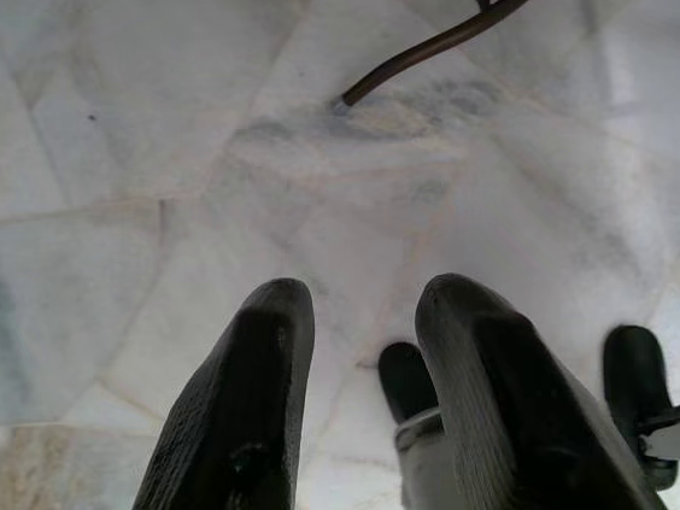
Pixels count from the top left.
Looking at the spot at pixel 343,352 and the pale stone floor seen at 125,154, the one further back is the pale stone floor seen at 125,154.
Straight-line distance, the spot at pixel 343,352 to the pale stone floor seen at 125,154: forty-eight centimetres.
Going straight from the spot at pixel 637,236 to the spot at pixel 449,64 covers thirty-six centimetres.
